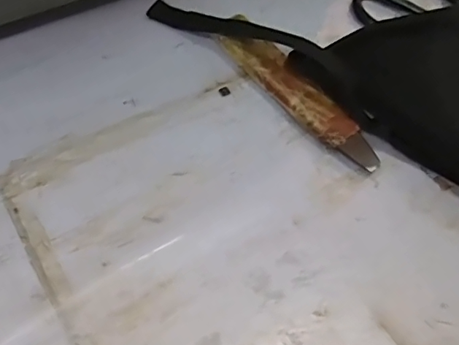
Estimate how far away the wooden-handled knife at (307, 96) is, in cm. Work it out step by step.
Opposite edges: (227, 37), (373, 172)
Actual size across the view ≈ 16.7 cm
Apparent size = √((373 - 227)² + (172 - 37)²) = 199 px
Focal length ≈ 490 px
Distance from the camera = focal length · actual size / apparent size = 490 · 16.7 / 199 = 41.1 cm
